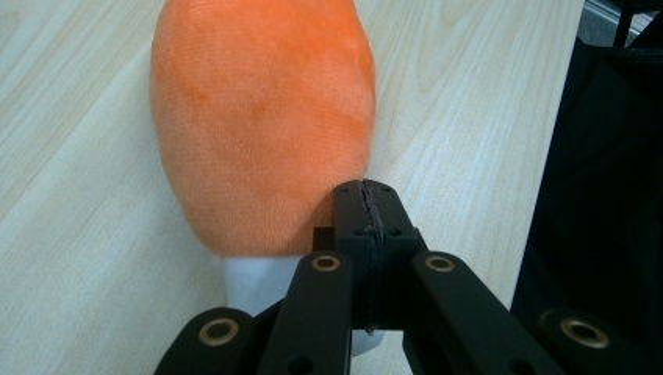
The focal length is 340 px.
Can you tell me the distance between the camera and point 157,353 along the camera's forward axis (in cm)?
11.8

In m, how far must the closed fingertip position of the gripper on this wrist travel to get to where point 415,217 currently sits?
0.041

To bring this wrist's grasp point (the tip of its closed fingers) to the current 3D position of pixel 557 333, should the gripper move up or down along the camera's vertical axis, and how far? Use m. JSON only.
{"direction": "down", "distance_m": 0.016}

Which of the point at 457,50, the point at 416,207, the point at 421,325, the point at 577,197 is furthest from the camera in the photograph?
the point at 577,197

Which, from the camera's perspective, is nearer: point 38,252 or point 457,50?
point 38,252

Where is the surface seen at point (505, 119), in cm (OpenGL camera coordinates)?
(8.5, 3.3, -16.5)

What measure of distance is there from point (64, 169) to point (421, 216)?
142mm

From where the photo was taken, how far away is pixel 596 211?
0.831ft

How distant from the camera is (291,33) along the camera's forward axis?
10.1cm

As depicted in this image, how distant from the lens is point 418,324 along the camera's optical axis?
0.072 metres

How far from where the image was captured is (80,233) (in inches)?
4.88

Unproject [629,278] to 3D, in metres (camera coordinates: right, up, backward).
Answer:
(0.198, -0.061, -0.224)

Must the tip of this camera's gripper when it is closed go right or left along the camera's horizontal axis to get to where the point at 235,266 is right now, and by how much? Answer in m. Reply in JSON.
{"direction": "left", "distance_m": 0.034}

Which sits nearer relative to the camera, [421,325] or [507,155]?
[421,325]

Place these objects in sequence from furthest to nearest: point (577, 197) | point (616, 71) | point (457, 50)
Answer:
point (616, 71), point (577, 197), point (457, 50)

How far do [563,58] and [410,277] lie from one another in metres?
0.176

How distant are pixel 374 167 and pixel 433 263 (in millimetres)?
78

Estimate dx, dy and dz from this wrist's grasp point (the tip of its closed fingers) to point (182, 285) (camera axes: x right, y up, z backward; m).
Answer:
(-0.065, -0.029, -0.011)

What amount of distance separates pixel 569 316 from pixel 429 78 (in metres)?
0.130

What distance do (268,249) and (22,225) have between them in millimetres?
99

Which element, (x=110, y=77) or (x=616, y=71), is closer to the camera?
(x=110, y=77)

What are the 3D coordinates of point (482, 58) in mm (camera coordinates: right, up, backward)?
(77, 66, -172)

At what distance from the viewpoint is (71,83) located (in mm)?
137

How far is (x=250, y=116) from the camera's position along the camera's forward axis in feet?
0.316

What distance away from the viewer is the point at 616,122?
28.6 centimetres

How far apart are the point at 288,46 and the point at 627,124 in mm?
325

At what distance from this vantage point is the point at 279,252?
0.087m
